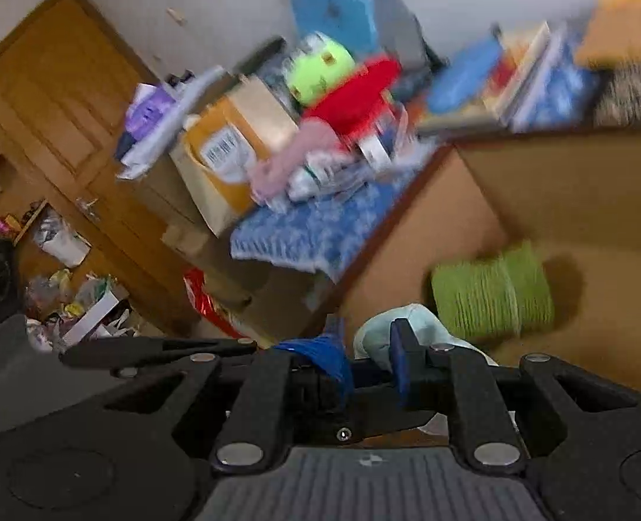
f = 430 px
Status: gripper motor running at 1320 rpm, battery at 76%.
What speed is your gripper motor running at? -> 1320 rpm
Any idea how far the rolled green towel @ (493, 294) is from the wooden door @ (56, 91)? In centimetres, please. Roughly is fine. -> around 249 cm
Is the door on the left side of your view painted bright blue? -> No, the door is brown wood.
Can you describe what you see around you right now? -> I see a cluttered room, with a cardboard box in front of me and my black gripper at the bottom of the view. A pile of mixed items, including cloths, bags and boxes, sits beside and behind the box. A wooden door is on the left, with more clutter near it.
The rolled green towel @ (493, 294) vs the point at (80, 153), which is nearer the lens? -> the rolled green towel @ (493, 294)
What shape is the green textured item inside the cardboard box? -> Roughly cylindrical, like a roll
